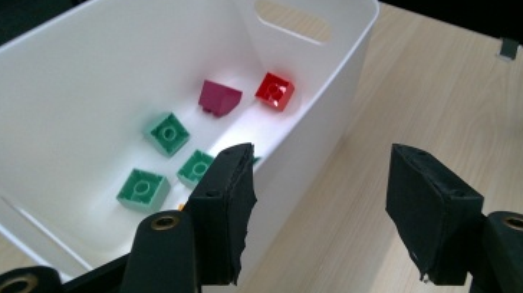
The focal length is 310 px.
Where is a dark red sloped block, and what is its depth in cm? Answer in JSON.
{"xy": [219, 96], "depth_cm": 33.4}
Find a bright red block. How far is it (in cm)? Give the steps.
Location: (275, 91)
Edges: (260, 85), (289, 99)
Span in the image = sqrt((289 - 260)^2 + (99 - 85)^2) = 32 px
True span ≈ 3.7 cm
Depth = focal length * true span / span in the image = 310 * 3.7 / 32 = 35.8 cm
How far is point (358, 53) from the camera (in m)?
0.210
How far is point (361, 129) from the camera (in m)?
0.350
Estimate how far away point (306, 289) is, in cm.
25.3
